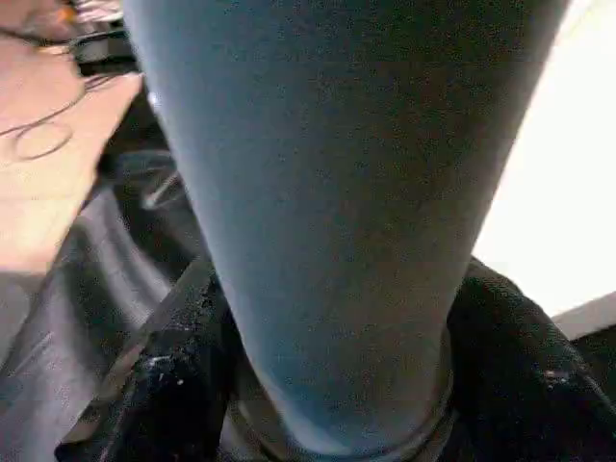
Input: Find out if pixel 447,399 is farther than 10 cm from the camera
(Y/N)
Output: N
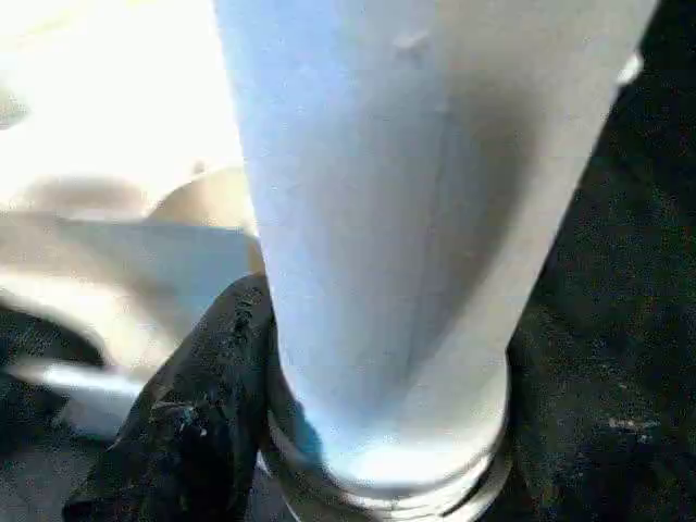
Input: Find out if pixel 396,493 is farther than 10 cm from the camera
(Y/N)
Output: N
